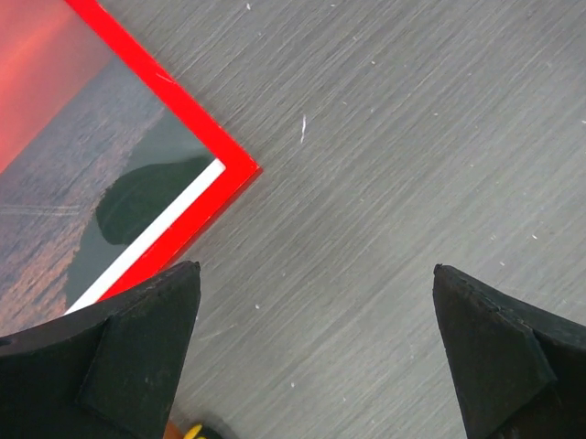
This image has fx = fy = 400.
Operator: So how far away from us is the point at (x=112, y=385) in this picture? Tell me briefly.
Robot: About 8.9 centimeters from the camera.
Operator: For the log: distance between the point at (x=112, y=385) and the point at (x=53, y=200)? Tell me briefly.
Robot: Just about 33.0 centimeters.
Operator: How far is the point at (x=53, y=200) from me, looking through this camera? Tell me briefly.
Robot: Around 36.6 centimeters.
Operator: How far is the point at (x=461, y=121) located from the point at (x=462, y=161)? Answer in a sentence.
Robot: The distance is about 3.4 centimeters.
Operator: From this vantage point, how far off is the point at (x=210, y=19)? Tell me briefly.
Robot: Depth: 36.2 centimeters.
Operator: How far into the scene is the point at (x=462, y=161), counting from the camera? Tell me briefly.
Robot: 32.3 centimeters from the camera.
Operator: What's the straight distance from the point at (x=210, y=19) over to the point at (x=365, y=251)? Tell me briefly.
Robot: Just about 25.0 centimeters.
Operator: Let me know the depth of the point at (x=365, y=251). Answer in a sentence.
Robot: The camera is 33.3 centimeters from the point at (x=365, y=251).
